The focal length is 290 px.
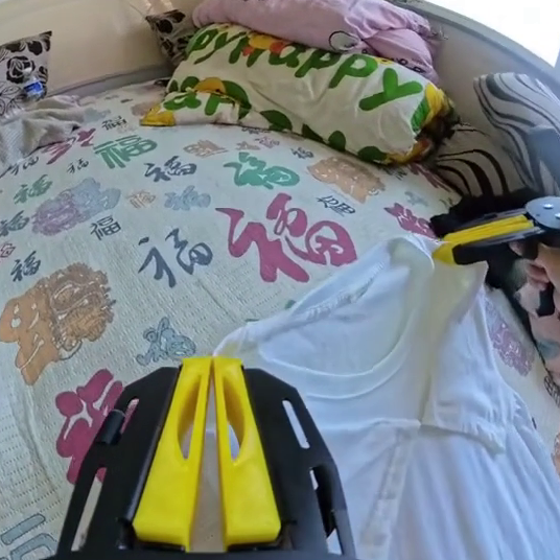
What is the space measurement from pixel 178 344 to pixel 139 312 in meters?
0.075

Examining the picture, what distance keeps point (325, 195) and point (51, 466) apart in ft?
2.142

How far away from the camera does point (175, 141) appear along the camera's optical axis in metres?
0.705

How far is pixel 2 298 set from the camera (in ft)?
1.085

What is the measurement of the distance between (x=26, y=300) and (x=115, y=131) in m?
0.628

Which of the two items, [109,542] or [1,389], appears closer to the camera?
[109,542]

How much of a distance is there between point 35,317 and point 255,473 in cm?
43.0

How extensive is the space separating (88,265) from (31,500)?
348 millimetres

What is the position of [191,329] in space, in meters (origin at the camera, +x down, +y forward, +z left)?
(0.061, 0.353, 0.110)

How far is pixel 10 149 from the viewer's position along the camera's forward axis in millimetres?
599

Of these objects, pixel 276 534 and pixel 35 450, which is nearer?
pixel 276 534

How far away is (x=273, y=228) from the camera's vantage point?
0.509 meters

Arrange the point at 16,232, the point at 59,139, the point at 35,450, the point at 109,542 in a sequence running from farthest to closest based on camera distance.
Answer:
1. the point at 59,139
2. the point at 16,232
3. the point at 35,450
4. the point at 109,542

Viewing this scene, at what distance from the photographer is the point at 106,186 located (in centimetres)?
54.7

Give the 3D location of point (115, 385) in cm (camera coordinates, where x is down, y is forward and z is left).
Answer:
(11.6, 28.5, 18.8)

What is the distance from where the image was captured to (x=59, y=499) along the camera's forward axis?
18.2 centimetres

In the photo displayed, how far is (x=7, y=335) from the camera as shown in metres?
0.291

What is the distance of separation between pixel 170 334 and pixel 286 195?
37.2cm

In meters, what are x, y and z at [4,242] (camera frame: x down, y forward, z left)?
(-0.111, 0.414, 0.525)

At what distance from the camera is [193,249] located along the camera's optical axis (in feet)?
1.471

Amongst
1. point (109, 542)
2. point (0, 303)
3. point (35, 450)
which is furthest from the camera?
point (0, 303)

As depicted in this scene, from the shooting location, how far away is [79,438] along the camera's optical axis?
234 mm

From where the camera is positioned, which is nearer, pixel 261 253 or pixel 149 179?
pixel 261 253
